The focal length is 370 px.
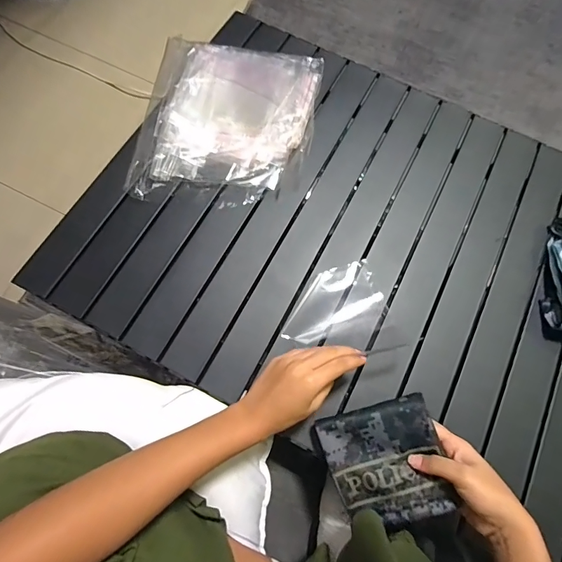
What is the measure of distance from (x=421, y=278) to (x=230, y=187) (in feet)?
1.007

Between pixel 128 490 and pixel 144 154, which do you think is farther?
pixel 144 154

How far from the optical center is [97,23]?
127.9cm

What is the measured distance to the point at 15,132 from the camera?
1.045m

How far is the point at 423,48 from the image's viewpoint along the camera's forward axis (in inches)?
49.23

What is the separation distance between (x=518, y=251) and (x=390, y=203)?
19.7cm

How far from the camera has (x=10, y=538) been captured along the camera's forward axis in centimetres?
25.3

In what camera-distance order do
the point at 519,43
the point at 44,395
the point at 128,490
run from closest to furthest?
the point at 128,490 < the point at 44,395 < the point at 519,43

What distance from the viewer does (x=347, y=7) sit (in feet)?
4.232

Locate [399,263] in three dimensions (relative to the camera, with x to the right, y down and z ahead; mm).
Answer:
(172, -26, 530)

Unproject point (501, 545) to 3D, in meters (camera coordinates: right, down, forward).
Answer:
(0.215, 0.255, 0.360)

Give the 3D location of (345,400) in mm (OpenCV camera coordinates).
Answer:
(82, 151, 469)

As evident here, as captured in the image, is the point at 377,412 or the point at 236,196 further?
the point at 236,196

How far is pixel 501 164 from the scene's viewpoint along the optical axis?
58.4cm

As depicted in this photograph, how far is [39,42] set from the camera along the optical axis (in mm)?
1227

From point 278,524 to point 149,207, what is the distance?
0.460 meters

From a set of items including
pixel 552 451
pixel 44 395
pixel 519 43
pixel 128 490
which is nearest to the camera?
pixel 128 490

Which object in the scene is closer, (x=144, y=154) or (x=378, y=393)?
(x=378, y=393)

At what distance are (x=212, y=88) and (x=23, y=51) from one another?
106.0 centimetres

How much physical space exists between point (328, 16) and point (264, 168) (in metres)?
1.062

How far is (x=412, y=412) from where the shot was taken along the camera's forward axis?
41.0 cm

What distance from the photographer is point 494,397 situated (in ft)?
1.556

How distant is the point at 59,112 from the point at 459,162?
1.141 metres
